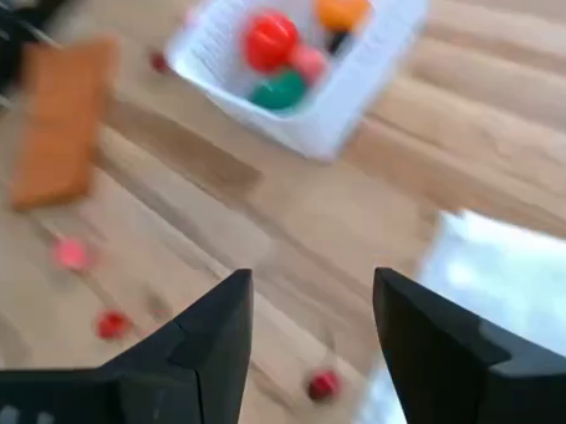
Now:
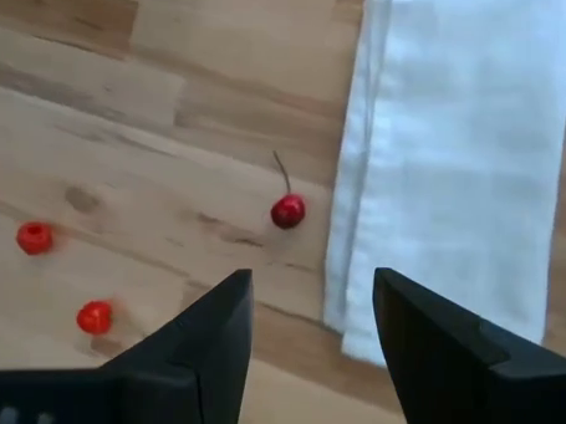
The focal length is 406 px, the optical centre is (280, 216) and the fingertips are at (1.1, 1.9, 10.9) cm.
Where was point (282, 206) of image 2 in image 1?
[317, 378]
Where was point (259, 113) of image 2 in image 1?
[324, 288]
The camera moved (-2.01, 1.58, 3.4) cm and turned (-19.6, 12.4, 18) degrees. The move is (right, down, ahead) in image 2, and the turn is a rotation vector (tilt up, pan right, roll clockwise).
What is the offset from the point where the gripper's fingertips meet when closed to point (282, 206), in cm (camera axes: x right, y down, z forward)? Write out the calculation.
Match in image 1: (317, 378)
Lens distortion: small
Without the rotation = (317, 378) rotated by (19.6, -12.4, -18) degrees = (254, 228)
Shift in x = 254 - 282 = -28 px
Pixels from centre = 254 - 280 = -26 px
Depth = (focal length × move right - pixels from centre × move ahead) / shift = (406 × (-2.01) - (-26) × 3.4) / (-28) = (-816.06 - (-88.4)) / (-28) = -727.66 / (-28) = 26.0 cm
Right of the camera = (x - centre x) × depth / focal length = (282 - 280) × 26.0 / 406 = 0.1 cm
Down from the camera = (y - centre y) × depth / focal length = (206 - 216) × 26.0 / 406 = -0.6 cm
Offset = (right, down, depth) - fingertips = (0.1, -0.6, 26.0) - (1.1, 1.9, 10.9) = (-1.0, -2.5, 15.1) cm
Between the fingers? no
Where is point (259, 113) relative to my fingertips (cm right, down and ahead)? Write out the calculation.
Match in image 1: (324, 288)
Lens distortion: small
Without the rotation = (324, 288) rotated by (19.6, -12.4, -18) degrees = (235, 146)
Shift in y = 146 - 113 = 33 px
Pixels from centre = 146 - 216 = -70 px
Depth = (focal length × move down - pixels from centre × move ahead) / shift = (406 × 1.58 - (-70) × 3.4) / 33 = (641.48 - (-238)) / 33 = 879.48 / 33 = 26.7 cm
Right of the camera = (x - centre x) × depth / focal length = (259 - 280) × 26.7 / 406 = -1.4 cm
Down from the camera = (y - centre y) × depth / focal length = (113 - 216) × 26.7 / 406 = -6.8 cm
Offset = (right, down, depth) - fingertips = (-1.4, -6.8, 26.7) - (1.1, 1.9, 10.9) = (-2.5, -8.7, 15.8) cm
Between the fingers? no
